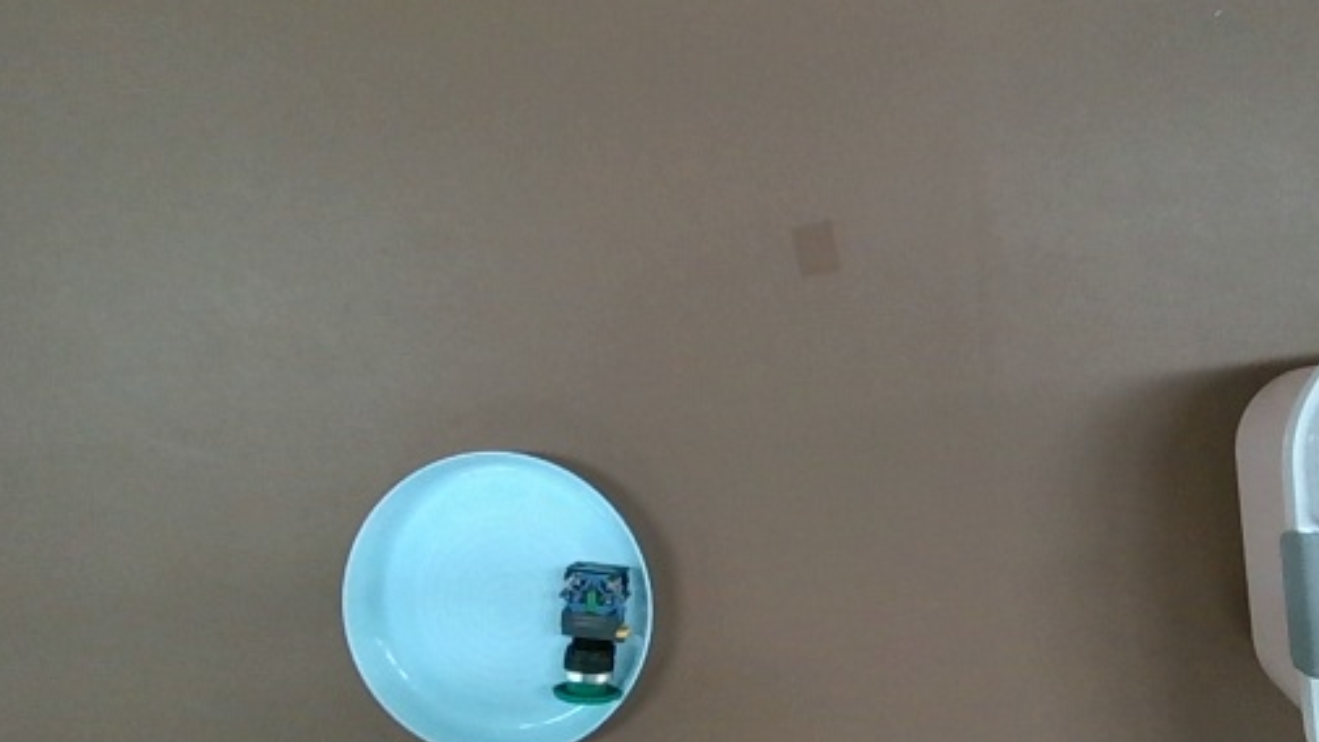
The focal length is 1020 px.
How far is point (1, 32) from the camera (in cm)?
60.2
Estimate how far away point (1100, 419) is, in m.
0.59
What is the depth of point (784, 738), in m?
0.61
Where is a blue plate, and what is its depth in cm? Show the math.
Pixel: (437, 583)
Edges: (343, 607), (651, 607)
Size in the image = 651 − 343 = 308 px
Physical size ≈ 18.4 cm
Depth = focal length × physical size ÷ size in the image = 1020 × 18.4 ÷ 308 = 60.9 cm
